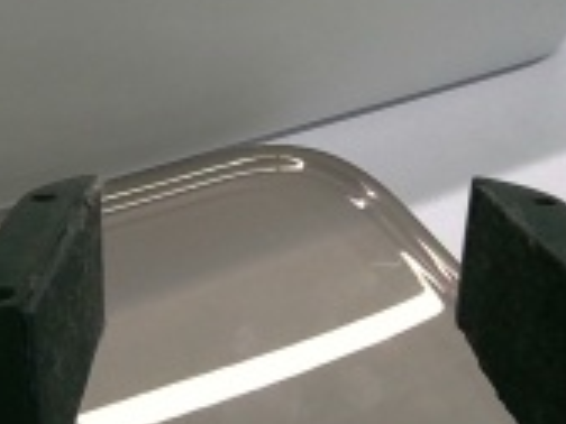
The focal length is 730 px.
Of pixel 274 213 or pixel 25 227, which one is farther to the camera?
pixel 274 213

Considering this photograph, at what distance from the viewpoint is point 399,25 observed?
0.747ft

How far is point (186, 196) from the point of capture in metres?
0.210

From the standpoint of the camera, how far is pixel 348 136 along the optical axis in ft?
0.802

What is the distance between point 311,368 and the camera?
0.573 ft

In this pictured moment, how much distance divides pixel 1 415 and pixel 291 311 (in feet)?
0.390

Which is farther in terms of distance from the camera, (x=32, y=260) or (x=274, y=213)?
(x=274, y=213)

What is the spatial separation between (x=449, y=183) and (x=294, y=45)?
6.6 centimetres

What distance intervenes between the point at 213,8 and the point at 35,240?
0.381 ft

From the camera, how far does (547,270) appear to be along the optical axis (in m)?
0.085

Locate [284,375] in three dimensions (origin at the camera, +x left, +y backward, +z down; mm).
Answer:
(0, -172, 38)

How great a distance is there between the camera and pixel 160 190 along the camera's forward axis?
0.209 meters

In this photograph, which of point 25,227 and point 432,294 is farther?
point 432,294

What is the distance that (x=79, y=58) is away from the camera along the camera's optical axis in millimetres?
173

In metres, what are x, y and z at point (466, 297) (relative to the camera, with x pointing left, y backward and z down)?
(-0.026, -0.108, 0.012)

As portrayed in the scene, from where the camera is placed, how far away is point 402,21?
22.8 centimetres

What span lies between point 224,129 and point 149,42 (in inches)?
1.78
